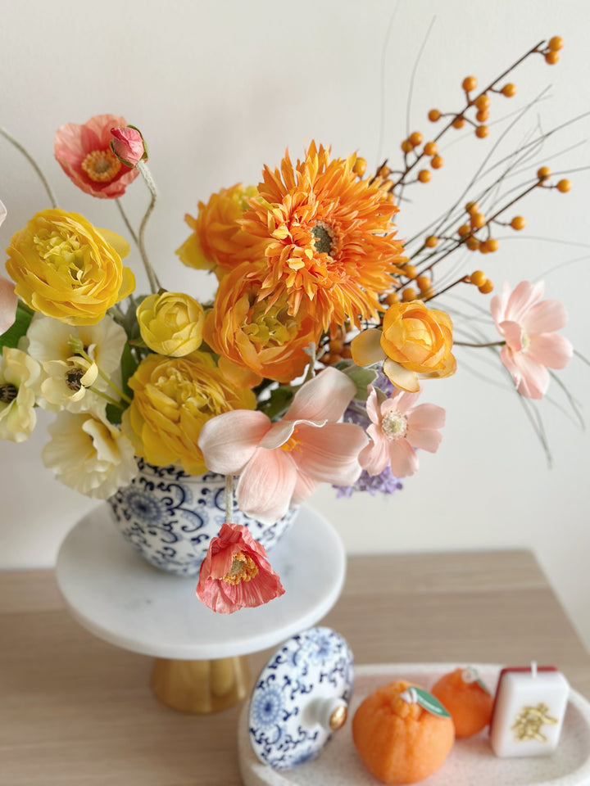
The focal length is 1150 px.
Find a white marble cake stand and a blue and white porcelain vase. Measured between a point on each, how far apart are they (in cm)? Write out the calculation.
White marble cake stand: pixel (183, 618), depth ≈ 95.2 cm
Blue and white porcelain vase: pixel (180, 516), depth ≈ 91.7 cm
Offset in the image plane ≈ 8.8 cm
Depth offset = 95.2 − 91.7 = 3.5 cm
Distance = √(offset in the image plane² + depth offset²) = √(8.8² + 3.5²) = 9.5 cm
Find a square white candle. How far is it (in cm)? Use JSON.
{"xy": [528, 711], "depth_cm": 98.0}
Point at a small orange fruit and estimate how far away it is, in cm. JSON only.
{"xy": [464, 702], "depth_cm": 99.3}
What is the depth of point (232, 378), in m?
0.836
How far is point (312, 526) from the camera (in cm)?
107.5
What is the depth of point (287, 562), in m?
1.021
